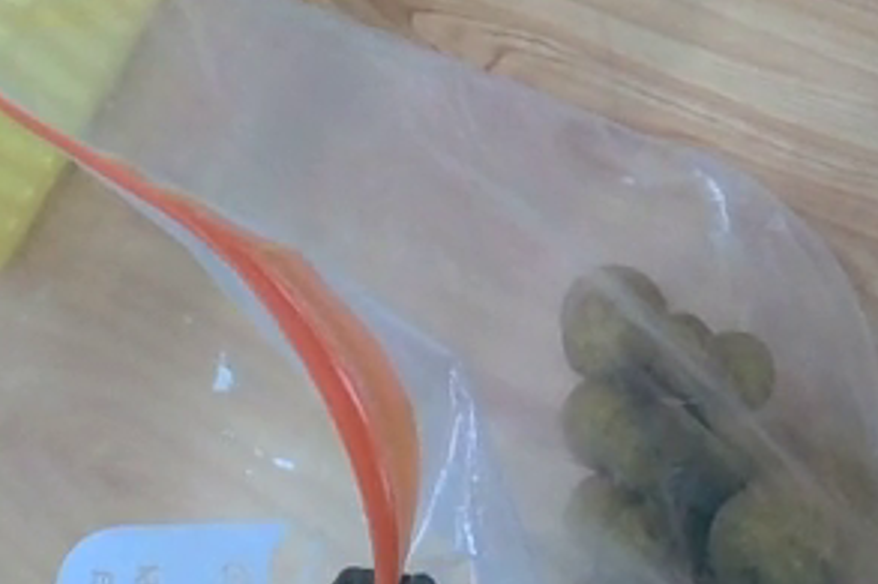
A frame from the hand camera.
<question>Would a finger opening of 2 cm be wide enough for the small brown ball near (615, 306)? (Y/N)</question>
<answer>N</answer>
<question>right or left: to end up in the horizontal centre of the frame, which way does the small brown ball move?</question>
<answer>left</answer>
